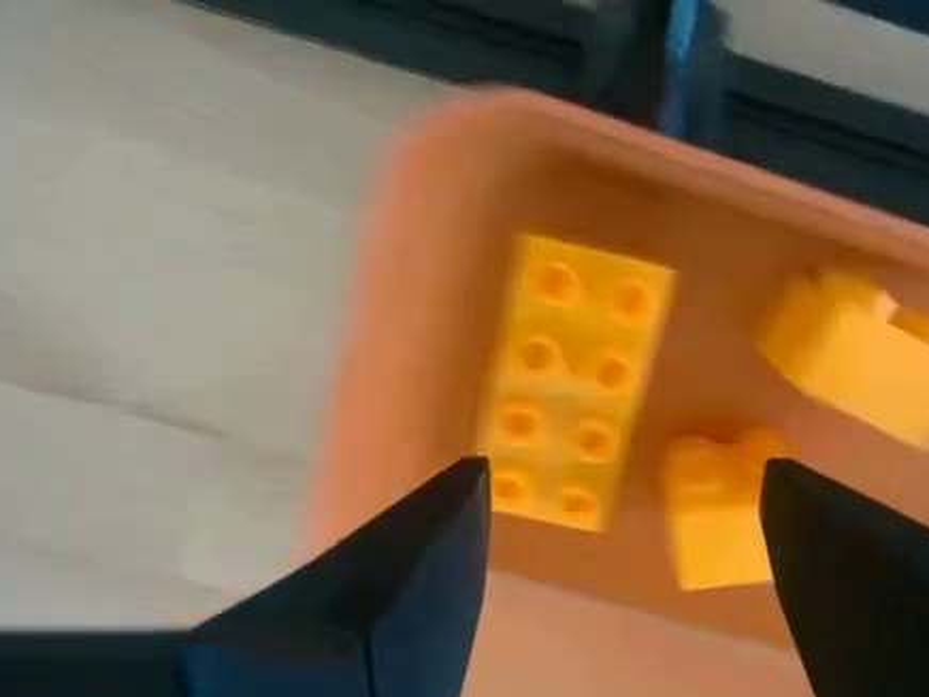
### With an aperture of 2 centimetres, is the gripper wide enough for the yellow studded block at (589, 297)? True or false?
False.

### Hey, in this wrist-cam shot, is the yellow studded block at (589, 297) down or up from the small yellow studded plastic brick at (712, 472)?
Up.

### Without touching the camera, which way should the small yellow studded plastic brick at (712, 472) be moved sideways so that it's centred horizontally in the frame?
Left.

